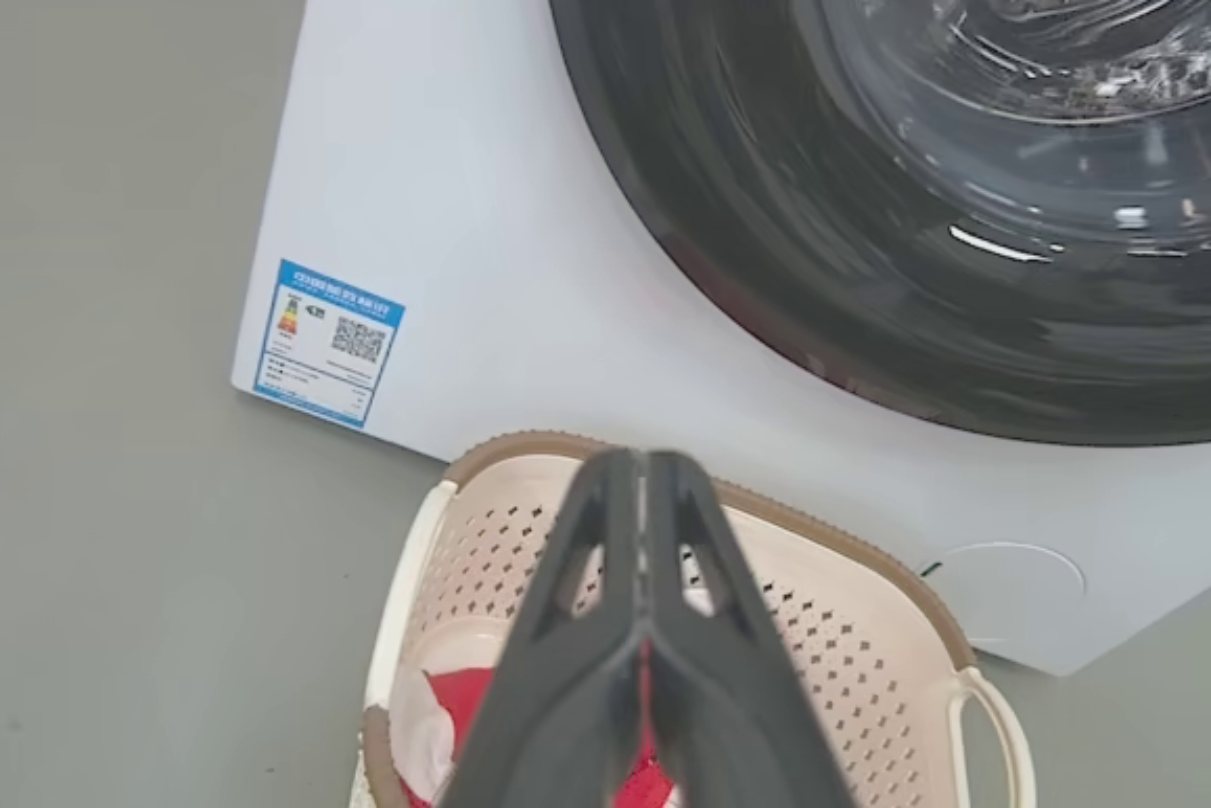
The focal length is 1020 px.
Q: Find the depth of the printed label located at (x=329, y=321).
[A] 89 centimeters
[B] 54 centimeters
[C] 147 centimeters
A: B
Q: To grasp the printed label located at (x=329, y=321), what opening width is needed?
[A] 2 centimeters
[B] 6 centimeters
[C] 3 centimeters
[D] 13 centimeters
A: B
